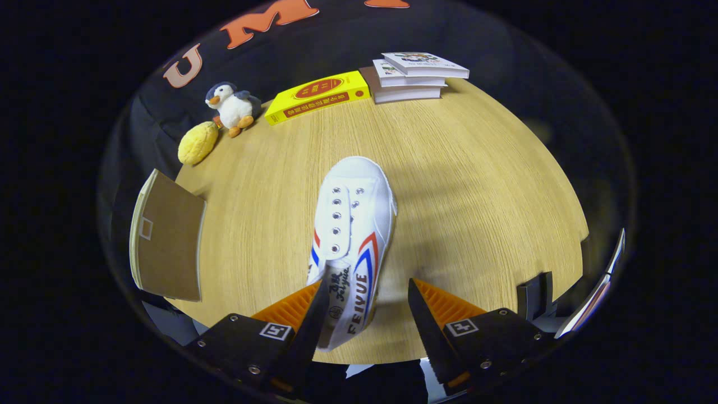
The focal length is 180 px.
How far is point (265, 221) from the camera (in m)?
0.25
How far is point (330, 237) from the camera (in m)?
0.16
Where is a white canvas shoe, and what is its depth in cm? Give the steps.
Pixel: (353, 224)
Edge pixels: (311, 249), (383, 260)
Size in the image = sqrt((383 - 311)^2 + (260 - 249)^2) = 73 px
Physical size: about 6.7 cm
Depth = focal length * physical size / size in the image = 180 * 6.7 / 73 = 16.5 cm
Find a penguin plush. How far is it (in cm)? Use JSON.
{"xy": [233, 106], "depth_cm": 33.8}
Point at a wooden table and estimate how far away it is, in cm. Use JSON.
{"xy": [477, 196], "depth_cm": 20.9}
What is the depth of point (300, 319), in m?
0.08
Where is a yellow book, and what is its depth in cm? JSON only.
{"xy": [317, 96], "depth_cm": 33.3}
